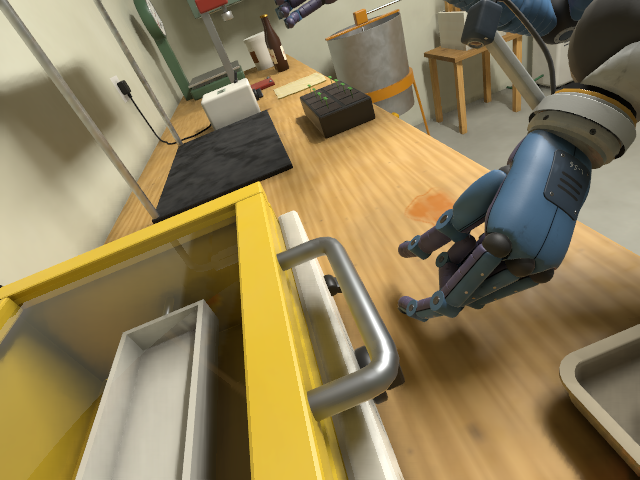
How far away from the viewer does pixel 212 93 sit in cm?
112.0

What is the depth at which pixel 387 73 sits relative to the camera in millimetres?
2050

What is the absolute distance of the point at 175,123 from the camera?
146.3 cm

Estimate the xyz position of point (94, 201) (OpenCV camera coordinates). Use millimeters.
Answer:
(-482, -82, 748)

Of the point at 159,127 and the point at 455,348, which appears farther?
the point at 159,127

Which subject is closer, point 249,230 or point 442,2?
point 249,230

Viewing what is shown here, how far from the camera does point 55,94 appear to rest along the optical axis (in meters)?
0.768

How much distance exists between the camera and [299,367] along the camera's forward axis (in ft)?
0.486

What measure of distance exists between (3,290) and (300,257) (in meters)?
0.280

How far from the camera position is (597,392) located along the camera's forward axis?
0.233 m

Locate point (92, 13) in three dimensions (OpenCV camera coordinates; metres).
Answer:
(-0.770, -0.767, 1.185)

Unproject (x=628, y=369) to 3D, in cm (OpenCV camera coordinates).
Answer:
(20.8, 8.8, 23.6)

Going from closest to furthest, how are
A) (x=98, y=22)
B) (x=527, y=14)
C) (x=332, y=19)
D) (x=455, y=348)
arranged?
(x=455, y=348), (x=527, y=14), (x=98, y=22), (x=332, y=19)

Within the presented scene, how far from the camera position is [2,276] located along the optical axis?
46.8cm

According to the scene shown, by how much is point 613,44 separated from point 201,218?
316 millimetres

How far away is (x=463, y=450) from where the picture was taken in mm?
235

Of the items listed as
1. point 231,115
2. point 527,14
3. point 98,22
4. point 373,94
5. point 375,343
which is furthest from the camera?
point 373,94

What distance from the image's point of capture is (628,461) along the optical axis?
0.197 m

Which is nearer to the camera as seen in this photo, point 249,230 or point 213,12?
point 249,230

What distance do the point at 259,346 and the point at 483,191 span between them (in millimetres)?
191

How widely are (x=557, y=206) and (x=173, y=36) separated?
260.1 centimetres

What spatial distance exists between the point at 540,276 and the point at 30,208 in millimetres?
702

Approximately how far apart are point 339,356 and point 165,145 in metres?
1.217
